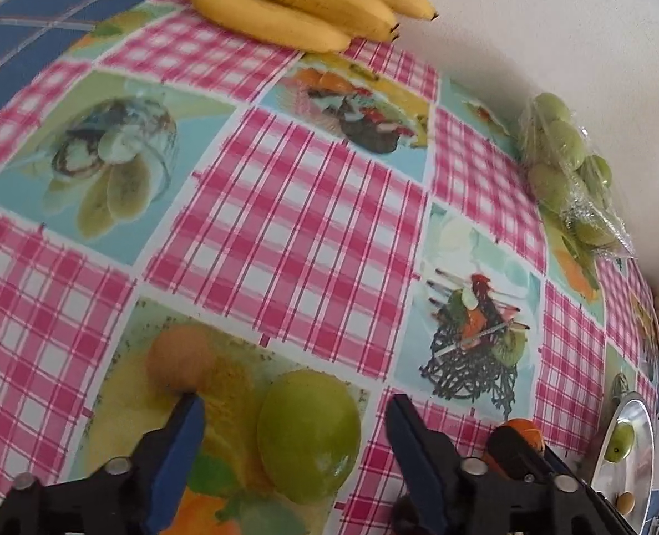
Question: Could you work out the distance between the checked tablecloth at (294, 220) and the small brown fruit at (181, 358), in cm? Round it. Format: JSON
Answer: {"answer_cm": 9}

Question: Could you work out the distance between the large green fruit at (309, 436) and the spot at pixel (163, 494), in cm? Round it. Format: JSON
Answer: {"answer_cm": 5}

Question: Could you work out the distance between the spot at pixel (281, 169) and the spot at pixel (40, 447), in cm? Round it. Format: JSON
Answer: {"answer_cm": 18}

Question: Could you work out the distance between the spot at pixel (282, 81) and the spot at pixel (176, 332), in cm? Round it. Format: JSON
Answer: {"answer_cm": 18}

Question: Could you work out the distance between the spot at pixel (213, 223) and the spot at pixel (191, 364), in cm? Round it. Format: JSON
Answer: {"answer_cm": 7}

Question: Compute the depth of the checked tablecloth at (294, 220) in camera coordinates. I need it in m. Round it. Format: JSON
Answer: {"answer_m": 0.17}

